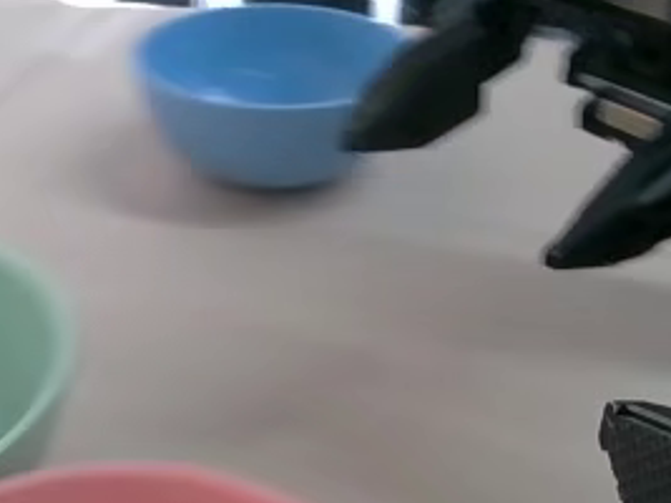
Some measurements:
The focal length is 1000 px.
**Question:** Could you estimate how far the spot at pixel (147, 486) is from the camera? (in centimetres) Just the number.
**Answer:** 24.3

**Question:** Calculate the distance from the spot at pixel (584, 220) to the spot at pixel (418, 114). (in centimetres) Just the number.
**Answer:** 8.5

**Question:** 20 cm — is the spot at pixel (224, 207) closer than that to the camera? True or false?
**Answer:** False

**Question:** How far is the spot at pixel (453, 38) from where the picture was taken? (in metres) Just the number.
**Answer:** 0.304

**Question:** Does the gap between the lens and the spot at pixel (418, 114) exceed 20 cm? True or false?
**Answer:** True

